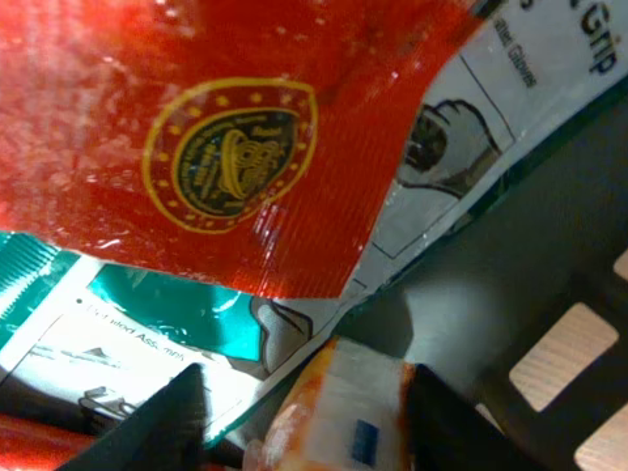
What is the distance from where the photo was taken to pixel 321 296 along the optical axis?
99 mm

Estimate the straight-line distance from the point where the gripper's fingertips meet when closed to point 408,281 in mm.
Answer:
37

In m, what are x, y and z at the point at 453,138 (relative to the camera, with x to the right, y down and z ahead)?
(0.028, -0.020, 0.087)

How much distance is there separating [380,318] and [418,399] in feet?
0.11

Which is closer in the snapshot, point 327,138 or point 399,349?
point 327,138

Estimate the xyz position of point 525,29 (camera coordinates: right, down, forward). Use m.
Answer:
(0.039, -0.038, 0.078)

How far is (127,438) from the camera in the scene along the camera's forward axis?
0.06m

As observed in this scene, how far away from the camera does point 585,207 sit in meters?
0.10

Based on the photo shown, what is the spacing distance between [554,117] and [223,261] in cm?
7.6

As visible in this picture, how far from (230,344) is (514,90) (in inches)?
3.25

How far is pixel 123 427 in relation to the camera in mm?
65

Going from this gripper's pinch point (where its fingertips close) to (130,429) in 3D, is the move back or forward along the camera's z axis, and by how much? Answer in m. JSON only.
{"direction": "back", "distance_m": 0.031}

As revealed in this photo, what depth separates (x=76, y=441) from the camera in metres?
0.10

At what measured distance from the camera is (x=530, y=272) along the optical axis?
0.358 ft

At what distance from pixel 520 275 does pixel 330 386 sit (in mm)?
58

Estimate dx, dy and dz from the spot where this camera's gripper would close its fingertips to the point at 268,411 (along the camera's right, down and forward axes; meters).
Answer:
(-0.009, 0.014, 0.020)

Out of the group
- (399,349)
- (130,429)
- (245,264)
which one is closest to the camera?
(130,429)

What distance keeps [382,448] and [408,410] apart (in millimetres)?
10

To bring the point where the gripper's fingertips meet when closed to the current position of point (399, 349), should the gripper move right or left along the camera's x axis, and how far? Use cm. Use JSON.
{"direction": "right", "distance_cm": 2.6}

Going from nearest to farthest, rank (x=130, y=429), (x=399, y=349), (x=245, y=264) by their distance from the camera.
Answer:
(x=130, y=429) < (x=245, y=264) < (x=399, y=349)

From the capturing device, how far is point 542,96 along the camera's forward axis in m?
0.09

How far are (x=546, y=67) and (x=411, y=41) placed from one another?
0.03 m

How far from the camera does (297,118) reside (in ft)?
0.24

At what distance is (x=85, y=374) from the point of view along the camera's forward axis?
9.9 cm

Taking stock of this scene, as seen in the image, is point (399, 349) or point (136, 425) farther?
point (399, 349)

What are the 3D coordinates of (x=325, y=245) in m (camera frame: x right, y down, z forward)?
(0.002, 0.002, 0.091)

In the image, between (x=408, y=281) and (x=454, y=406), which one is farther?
(x=408, y=281)
